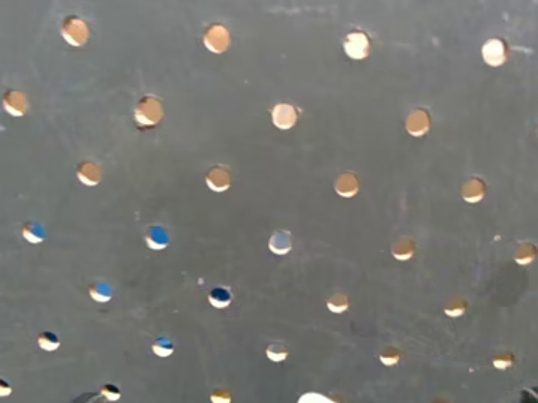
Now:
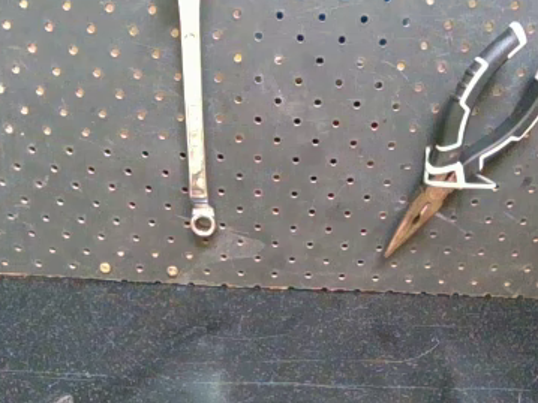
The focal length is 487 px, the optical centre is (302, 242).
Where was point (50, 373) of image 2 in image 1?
out of view
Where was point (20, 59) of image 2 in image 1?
out of view
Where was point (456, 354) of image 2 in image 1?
out of view
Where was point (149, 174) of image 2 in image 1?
out of view
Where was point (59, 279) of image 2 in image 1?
out of view
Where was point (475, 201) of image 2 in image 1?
out of view
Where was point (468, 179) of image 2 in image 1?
out of view
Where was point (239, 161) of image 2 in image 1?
out of view
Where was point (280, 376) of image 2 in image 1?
out of view
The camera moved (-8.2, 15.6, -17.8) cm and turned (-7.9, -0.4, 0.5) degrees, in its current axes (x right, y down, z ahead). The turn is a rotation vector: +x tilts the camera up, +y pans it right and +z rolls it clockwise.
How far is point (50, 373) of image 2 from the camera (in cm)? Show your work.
In image 1: out of view, so can't triangulate
Depth by eye ≈ 29.8 cm
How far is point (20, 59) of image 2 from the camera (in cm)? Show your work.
In image 1: out of view, so can't triangulate
Depth by eye ≈ 30.9 cm
